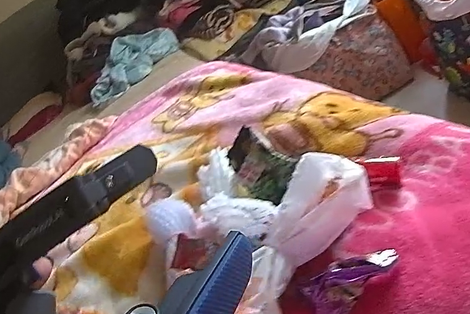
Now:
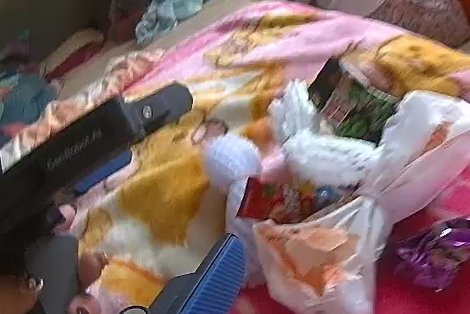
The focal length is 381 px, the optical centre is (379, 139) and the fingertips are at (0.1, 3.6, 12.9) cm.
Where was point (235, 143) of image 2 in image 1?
[172, 206]
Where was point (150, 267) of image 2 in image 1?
out of view
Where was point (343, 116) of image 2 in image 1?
[256, 177]
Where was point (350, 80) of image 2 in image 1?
[259, 145]
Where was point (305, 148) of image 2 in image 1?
[217, 209]
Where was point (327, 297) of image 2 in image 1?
out of view
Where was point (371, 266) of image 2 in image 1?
[274, 302]
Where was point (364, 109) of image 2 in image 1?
[272, 170]
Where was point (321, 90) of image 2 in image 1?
[237, 155]
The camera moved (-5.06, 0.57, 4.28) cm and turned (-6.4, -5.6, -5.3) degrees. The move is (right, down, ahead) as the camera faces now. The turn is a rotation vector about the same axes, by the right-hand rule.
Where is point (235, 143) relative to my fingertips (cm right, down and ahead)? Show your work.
Same point in image 1: (172, 206)
Lens distortion: too large to triangulate
Estimated depth ≈ 30.4 cm
Right of the camera ≈ -12.1 cm
Down from the camera ≈ 0.4 cm
Offset = (right, down, depth) − fingertips = (-12.1, 0.4, 30.4) − (0.1, 3.6, 12.9) = (-12.2, -3.2, 17.5) cm
Would the fingertips close on that exact spot? no
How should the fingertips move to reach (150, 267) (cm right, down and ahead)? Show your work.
Same point in image 1: out of view, so can't triangulate
Estimated depth ≈ 27.2 cm
Right of the camera ≈ -19.8 cm
Down from the camera ≈ 11.1 cm
Offset = (right, down, depth) − fingertips = (-19.8, 11.1, 27.2) − (0.1, 3.6, 12.9) = (-19.9, 7.5, 14.3) cm
Would the fingertips close on that exact spot? no
